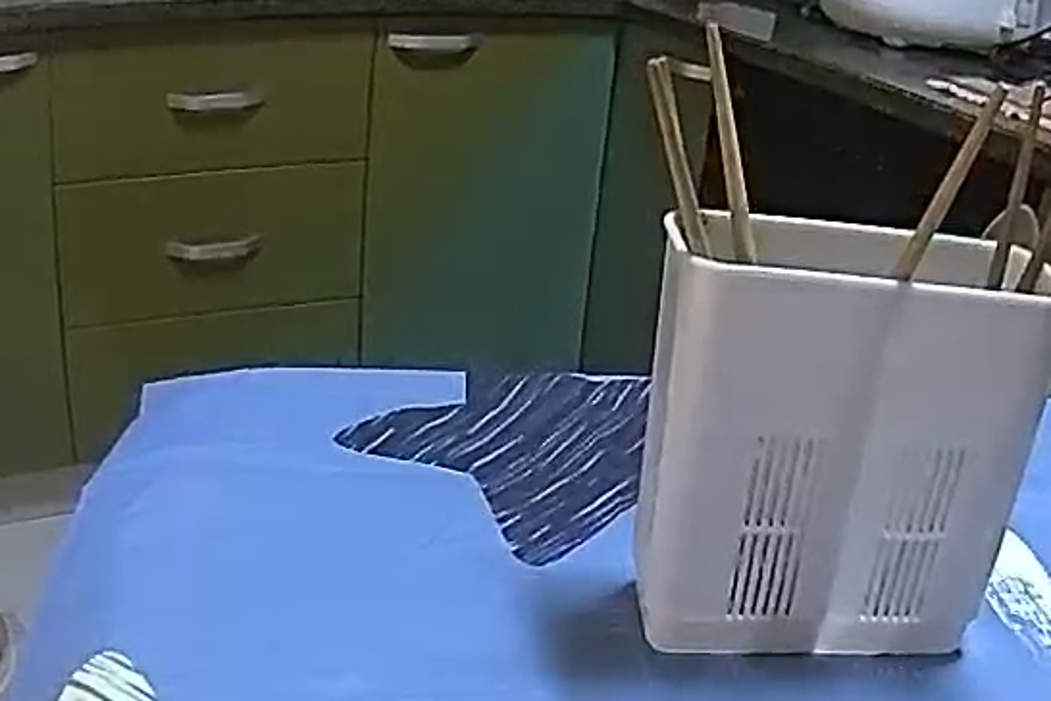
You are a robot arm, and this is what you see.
Could you tell me the width of the white two-compartment utensil holder near (844, 424)? Report lengths in mm.
=> 140 mm
